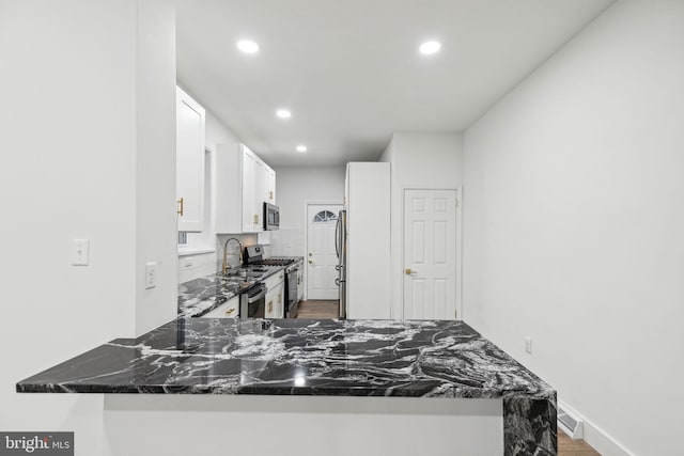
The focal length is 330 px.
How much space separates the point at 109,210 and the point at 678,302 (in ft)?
8.27

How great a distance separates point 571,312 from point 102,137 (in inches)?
112

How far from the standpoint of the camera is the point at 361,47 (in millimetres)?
2379

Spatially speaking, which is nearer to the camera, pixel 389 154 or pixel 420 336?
pixel 420 336

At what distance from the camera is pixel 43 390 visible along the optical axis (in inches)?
35.6

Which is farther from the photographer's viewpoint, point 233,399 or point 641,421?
point 641,421

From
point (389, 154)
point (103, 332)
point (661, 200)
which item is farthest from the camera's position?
point (389, 154)

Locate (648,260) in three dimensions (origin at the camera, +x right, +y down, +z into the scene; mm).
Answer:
(1569, 164, 1698)

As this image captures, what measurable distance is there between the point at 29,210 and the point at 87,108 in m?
0.46

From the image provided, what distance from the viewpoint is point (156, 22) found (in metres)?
1.43

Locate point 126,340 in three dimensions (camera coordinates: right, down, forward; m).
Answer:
(-0.82, 0.43, 1.26)

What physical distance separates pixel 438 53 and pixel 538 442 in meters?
2.45

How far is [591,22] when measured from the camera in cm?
209

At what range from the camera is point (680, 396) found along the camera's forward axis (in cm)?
152

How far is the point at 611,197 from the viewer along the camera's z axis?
1935 mm

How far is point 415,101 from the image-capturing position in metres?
3.38

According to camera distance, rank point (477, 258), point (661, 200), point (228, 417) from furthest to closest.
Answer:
1. point (477, 258)
2. point (661, 200)
3. point (228, 417)

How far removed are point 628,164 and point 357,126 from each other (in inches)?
115

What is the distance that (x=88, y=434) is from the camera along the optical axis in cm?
112

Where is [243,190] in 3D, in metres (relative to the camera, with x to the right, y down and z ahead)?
(-1.14, -0.43, 3.83)

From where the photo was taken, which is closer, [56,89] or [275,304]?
[56,89]

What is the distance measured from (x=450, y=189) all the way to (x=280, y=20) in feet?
10.0

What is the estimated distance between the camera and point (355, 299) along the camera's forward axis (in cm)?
455
